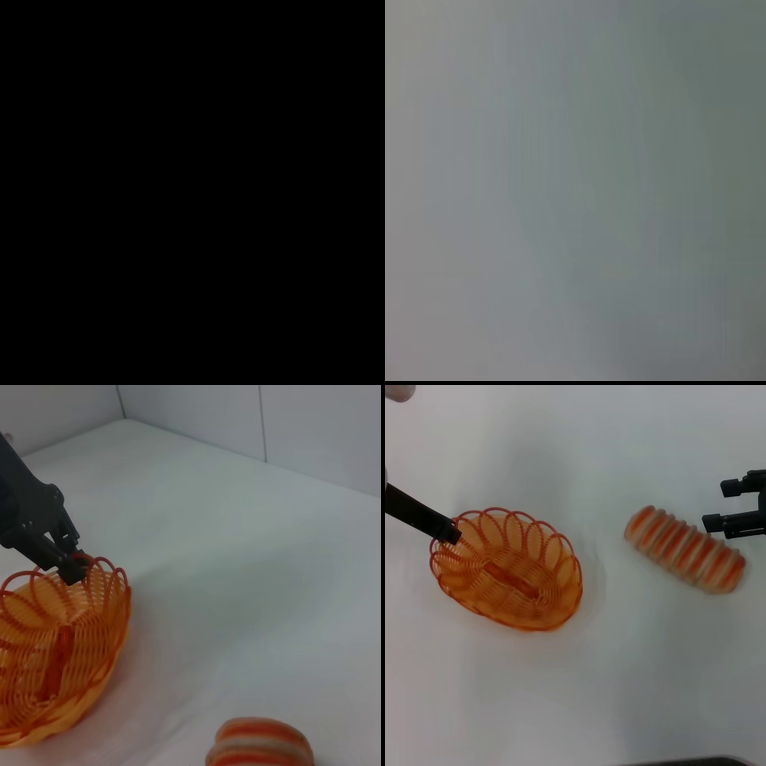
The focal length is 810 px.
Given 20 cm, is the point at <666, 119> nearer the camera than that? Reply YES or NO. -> NO.
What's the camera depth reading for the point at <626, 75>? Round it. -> 25 cm.
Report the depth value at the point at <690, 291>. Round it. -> 23 cm.
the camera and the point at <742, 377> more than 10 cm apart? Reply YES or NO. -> YES.
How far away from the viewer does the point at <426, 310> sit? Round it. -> 22 cm.
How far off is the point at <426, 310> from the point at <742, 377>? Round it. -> 9 cm.
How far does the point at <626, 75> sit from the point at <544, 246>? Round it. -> 6 cm.
